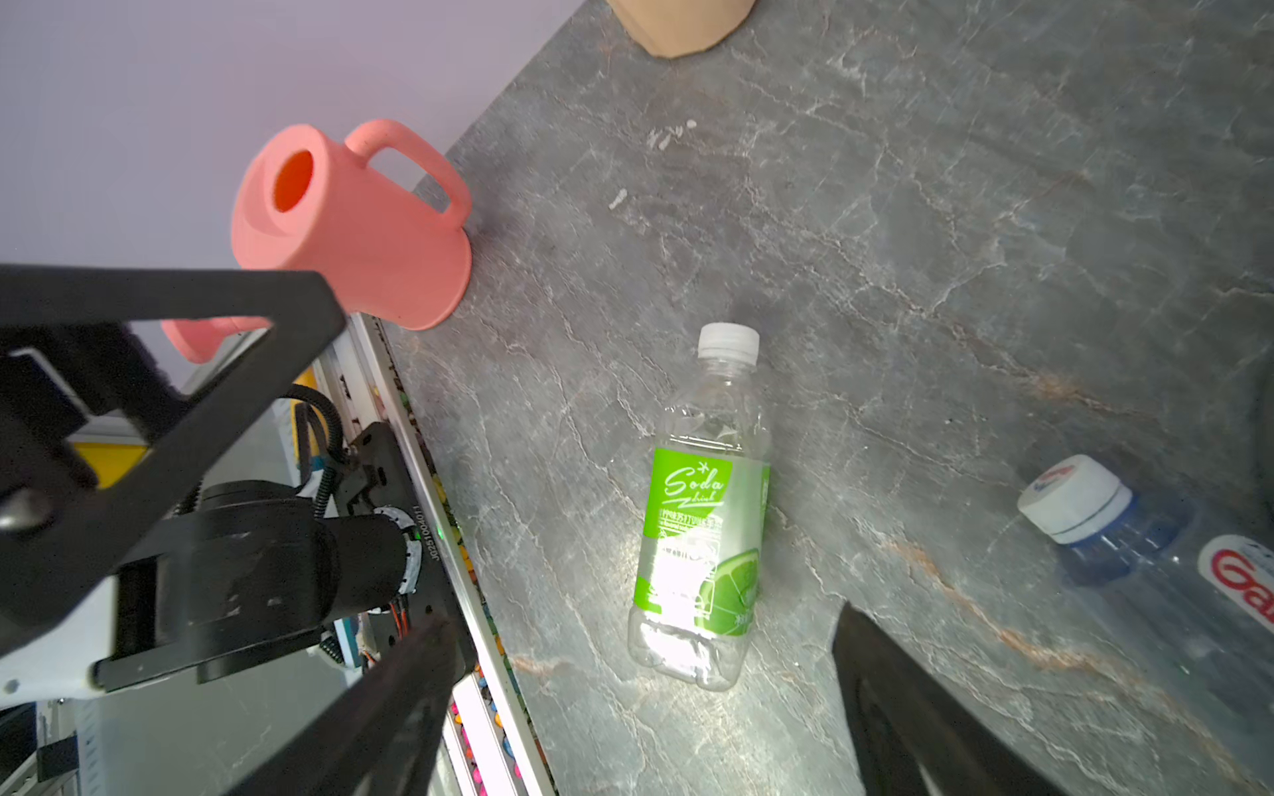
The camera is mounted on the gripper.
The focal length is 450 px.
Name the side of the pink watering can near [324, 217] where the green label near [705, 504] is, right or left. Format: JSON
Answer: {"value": "right"}
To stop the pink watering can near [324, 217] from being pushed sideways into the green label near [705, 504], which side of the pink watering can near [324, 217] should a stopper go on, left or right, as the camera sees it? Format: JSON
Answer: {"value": "right"}
